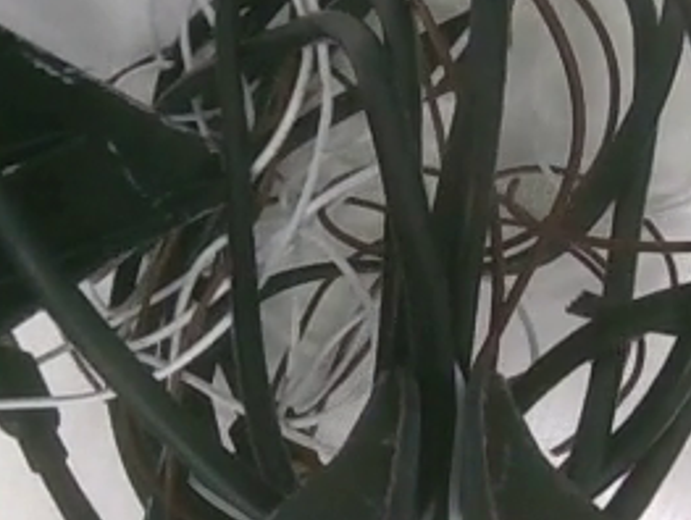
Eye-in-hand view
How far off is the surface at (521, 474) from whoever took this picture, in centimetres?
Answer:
roughly 10.3 cm
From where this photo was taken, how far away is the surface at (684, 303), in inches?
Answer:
roughly 8.9 in
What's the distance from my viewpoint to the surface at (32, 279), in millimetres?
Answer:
roughly 169 mm
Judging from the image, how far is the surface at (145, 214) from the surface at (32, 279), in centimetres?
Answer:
roughly 3.8 cm
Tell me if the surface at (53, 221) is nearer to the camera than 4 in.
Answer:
no
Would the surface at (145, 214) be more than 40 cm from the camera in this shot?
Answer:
no
